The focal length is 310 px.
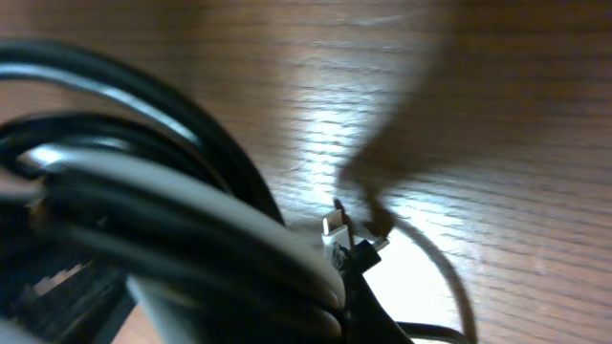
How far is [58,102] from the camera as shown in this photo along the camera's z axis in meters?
0.15

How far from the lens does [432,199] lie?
0.317ft

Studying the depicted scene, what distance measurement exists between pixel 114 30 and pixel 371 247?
0.417 ft

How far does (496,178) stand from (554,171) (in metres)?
0.01

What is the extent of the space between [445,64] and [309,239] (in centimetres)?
8.0

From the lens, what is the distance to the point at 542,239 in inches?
3.48

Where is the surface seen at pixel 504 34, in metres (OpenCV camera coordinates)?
(0.047, -0.031, 0.071)

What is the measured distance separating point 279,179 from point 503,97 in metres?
0.07

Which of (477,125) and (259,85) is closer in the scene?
(477,125)

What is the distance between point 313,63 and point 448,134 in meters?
0.04

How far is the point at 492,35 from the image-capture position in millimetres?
72

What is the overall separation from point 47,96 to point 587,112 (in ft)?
0.70

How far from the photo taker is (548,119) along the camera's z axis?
0.07 meters

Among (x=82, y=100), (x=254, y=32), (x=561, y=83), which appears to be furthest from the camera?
(x=82, y=100)

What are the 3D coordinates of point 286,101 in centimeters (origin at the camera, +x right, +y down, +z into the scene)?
(-0.5, -2.3, 10.2)

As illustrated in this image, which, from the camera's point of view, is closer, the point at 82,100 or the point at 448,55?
the point at 448,55

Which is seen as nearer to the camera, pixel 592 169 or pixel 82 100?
pixel 592 169

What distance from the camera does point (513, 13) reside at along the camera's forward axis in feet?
0.23

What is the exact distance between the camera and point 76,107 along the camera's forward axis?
150 millimetres

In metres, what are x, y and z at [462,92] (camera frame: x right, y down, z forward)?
(0.041, -0.020, 0.080)

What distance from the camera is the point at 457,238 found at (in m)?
0.10

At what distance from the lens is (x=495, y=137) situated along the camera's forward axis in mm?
81

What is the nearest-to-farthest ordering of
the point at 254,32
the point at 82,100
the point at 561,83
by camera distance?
the point at 561,83, the point at 254,32, the point at 82,100
